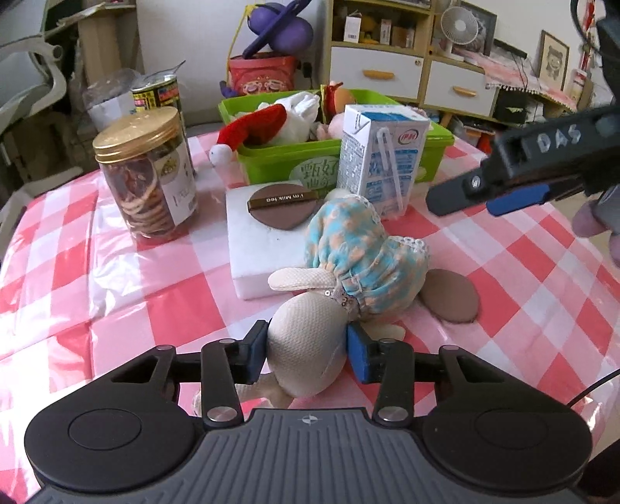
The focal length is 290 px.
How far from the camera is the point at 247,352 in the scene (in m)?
0.102

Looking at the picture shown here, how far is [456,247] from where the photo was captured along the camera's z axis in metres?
0.248

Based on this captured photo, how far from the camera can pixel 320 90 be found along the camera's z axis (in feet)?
1.133

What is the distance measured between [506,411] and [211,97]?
139.3 centimetres

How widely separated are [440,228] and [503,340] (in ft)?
0.422

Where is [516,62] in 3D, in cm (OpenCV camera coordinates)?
(104.5, -100.4, 90.5)

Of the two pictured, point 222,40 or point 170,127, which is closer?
point 170,127

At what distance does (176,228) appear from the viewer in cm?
25.4

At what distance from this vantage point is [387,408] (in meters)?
0.062

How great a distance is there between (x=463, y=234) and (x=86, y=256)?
38.1cm

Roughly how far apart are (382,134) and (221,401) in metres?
0.202

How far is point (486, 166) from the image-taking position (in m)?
0.104

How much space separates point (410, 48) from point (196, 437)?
4.196ft

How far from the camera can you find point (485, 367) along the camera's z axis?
76 millimetres

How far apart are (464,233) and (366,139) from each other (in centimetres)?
14.4

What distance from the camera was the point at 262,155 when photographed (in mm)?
224

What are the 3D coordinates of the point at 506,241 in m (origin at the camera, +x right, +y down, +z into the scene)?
(0.211, -0.022, 0.258)

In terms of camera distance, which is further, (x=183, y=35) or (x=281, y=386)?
(x=183, y=35)

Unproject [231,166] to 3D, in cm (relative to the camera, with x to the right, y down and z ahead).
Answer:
(-9.4, -11.7, 33.3)

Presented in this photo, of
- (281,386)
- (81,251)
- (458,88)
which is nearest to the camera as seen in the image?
(281,386)

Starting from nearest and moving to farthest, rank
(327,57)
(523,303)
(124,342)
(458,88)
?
(124,342) → (523,303) → (327,57) → (458,88)

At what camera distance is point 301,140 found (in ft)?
0.925

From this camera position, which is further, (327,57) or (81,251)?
(327,57)
